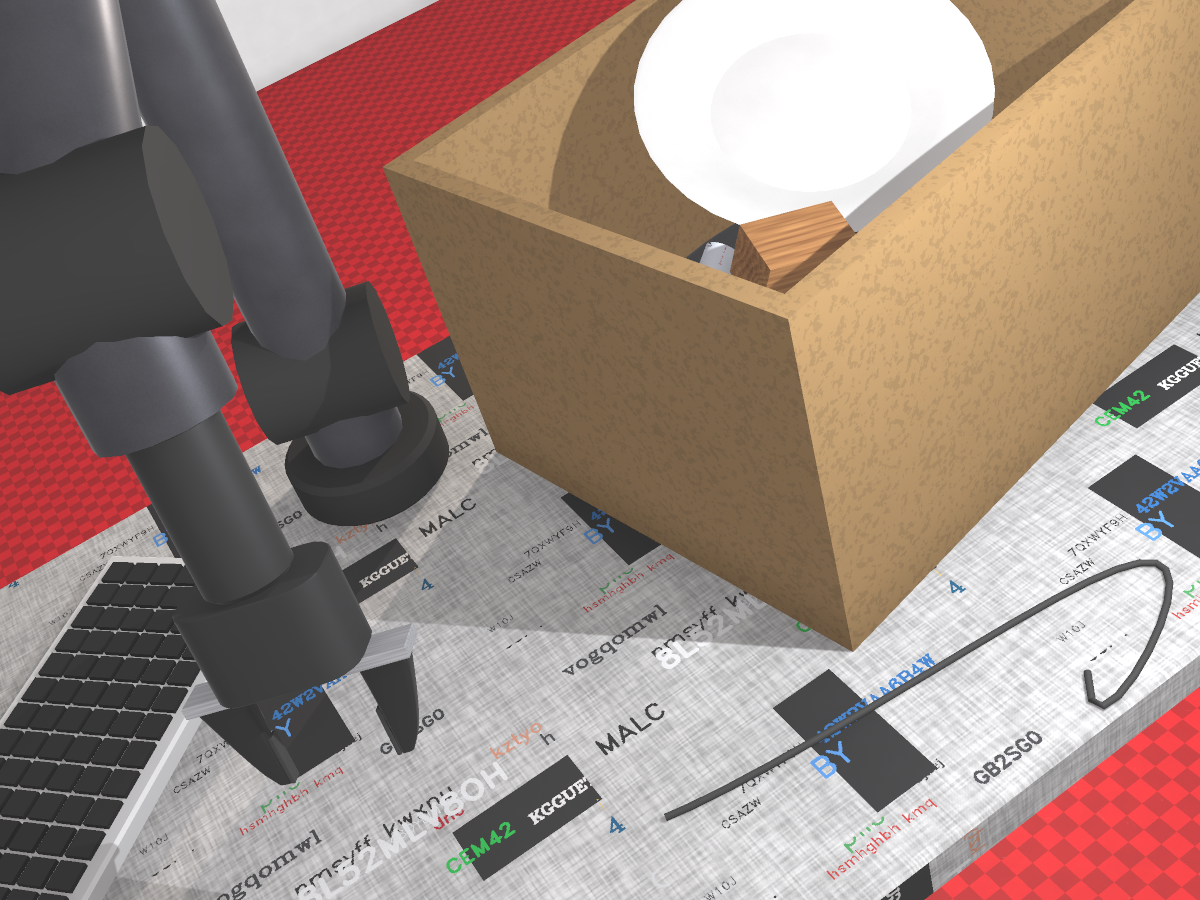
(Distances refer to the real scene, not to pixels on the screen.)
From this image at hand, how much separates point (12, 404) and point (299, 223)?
2.38 metres

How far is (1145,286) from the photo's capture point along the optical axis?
795mm

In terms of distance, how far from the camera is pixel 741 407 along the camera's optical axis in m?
0.64

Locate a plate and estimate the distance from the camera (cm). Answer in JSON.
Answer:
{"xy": [809, 101], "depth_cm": 77.8}

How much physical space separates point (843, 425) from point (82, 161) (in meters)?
0.34

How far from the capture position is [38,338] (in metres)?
0.50

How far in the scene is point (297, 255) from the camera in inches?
30.86

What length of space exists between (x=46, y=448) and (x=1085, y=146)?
2.47m

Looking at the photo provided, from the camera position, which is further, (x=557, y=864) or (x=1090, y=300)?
(x=1090, y=300)

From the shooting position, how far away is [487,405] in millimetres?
868

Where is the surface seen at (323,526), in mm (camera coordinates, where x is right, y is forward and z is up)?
(-182, 893, -50)

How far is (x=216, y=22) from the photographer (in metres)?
0.71

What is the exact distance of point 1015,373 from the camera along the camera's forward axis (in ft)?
2.37

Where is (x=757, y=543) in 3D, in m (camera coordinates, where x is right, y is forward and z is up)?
(0.083, 0.714, -0.049)

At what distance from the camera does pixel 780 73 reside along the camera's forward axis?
0.79 m

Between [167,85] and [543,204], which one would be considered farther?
[543,204]

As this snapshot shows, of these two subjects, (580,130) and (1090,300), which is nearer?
(1090,300)

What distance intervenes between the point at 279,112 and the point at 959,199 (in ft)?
10.95
